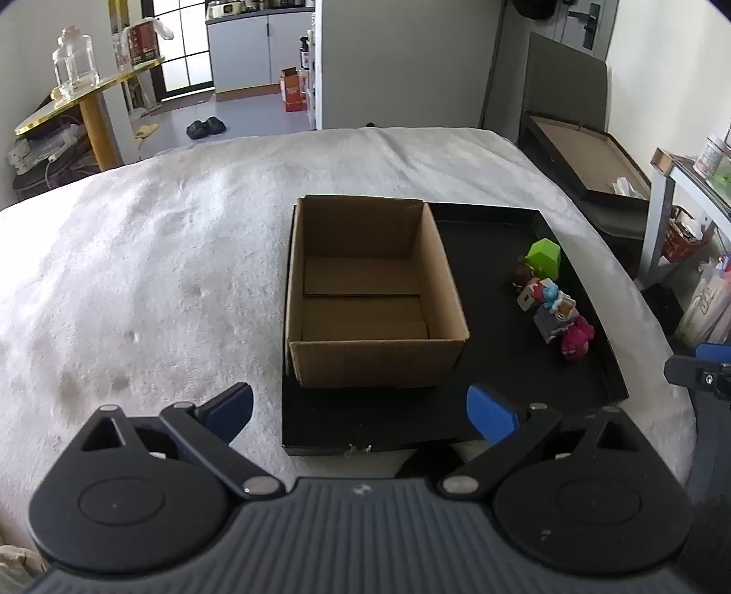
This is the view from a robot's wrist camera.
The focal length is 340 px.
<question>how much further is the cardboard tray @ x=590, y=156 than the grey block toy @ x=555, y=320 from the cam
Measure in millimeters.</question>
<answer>401 mm</answer>
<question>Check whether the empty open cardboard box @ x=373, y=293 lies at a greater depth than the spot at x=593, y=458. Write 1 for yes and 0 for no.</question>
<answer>1</answer>
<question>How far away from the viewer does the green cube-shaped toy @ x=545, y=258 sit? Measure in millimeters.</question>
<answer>427 mm</answer>
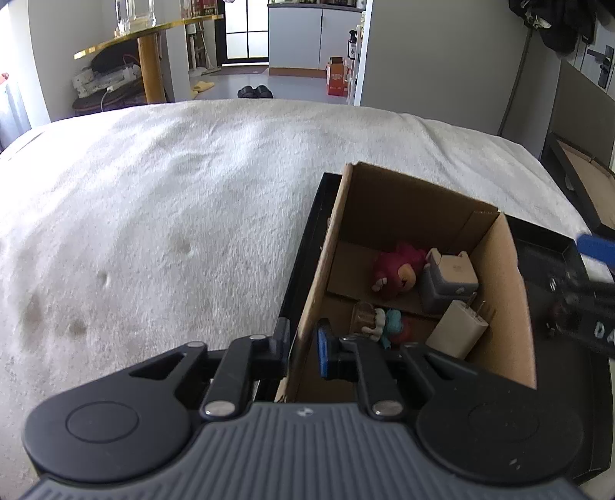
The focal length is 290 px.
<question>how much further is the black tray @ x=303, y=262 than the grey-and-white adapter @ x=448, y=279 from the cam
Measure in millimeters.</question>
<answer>59 mm</answer>
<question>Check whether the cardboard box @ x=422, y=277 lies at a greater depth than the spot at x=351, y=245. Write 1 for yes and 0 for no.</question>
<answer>0</answer>
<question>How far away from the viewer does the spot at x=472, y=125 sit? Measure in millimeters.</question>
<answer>1405 mm</answer>
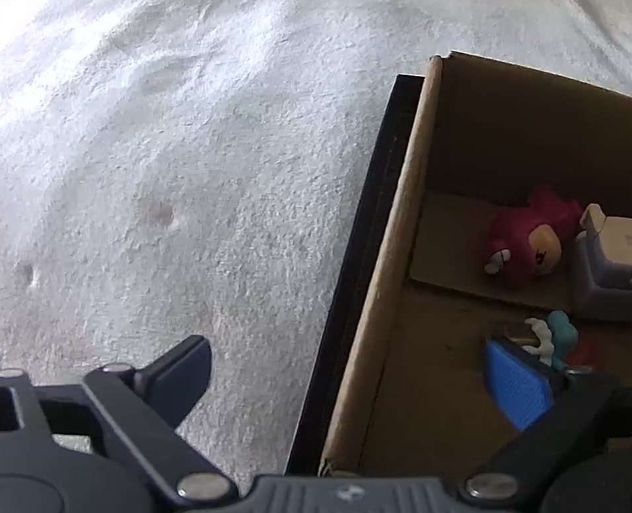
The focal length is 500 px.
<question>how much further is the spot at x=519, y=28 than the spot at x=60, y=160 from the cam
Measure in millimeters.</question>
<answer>95 mm</answer>
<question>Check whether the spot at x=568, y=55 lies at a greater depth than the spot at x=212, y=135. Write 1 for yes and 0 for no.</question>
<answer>1</answer>
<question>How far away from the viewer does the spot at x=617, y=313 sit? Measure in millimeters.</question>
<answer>218 mm</answer>
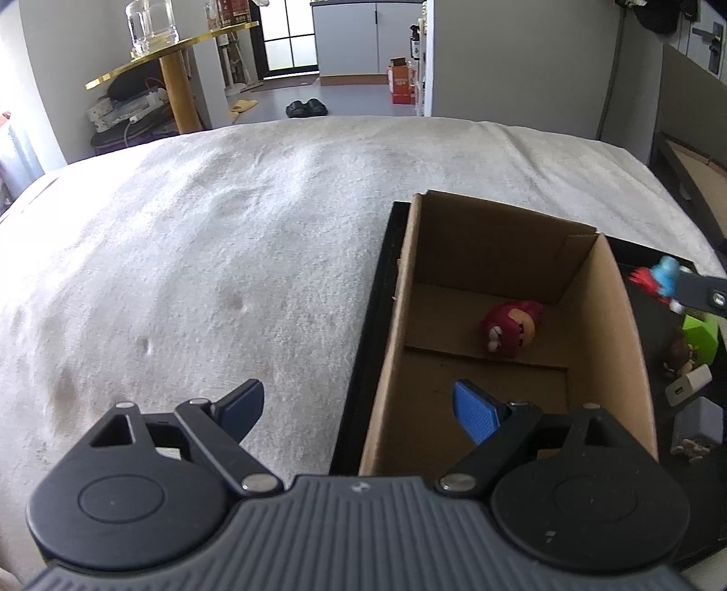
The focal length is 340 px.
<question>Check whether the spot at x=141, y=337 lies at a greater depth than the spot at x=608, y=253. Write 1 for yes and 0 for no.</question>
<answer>1</answer>
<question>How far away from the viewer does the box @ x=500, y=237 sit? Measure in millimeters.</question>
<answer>242 mm</answer>
